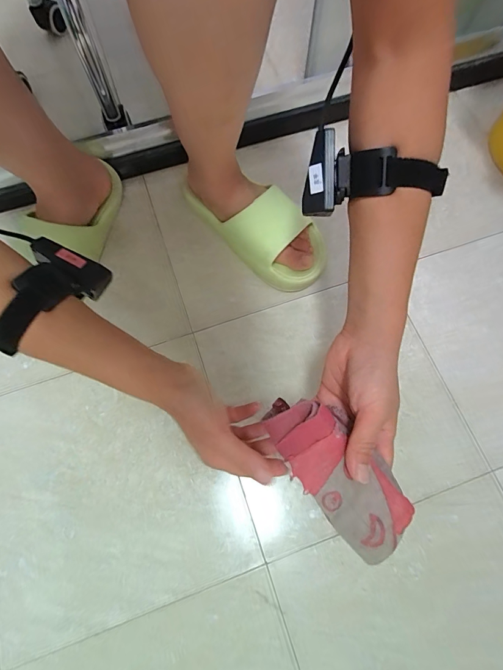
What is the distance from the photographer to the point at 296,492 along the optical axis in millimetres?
424

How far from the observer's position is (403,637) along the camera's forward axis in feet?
1.233

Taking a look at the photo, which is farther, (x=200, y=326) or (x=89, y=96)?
(x=89, y=96)

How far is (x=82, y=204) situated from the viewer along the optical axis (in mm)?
462

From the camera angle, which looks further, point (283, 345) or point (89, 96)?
point (89, 96)

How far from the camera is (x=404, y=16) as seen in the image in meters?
0.224

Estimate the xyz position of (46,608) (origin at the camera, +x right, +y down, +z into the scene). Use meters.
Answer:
(-0.228, 0.304, 0.383)

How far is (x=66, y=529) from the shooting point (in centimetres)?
40.8

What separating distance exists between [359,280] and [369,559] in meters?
0.234

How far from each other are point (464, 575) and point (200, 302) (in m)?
0.466

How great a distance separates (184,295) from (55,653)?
438mm

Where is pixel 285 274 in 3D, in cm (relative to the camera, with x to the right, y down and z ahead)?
(4.9, -8.5, 49.0)

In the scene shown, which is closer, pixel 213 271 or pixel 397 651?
pixel 397 651

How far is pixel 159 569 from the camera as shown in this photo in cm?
39.7

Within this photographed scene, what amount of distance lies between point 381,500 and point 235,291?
332 millimetres

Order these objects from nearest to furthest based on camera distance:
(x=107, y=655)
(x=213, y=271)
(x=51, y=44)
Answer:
(x=107, y=655)
(x=213, y=271)
(x=51, y=44)

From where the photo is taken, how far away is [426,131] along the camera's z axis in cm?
26.4

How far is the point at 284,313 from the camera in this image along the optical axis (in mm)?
503

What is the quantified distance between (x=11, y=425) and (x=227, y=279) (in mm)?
349

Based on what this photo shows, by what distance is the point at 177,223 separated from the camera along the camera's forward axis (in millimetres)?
551

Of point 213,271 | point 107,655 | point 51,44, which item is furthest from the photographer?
point 51,44

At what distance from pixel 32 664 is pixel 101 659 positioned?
7.2 cm

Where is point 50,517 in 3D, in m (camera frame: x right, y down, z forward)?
(-0.240, 0.218, 0.413)
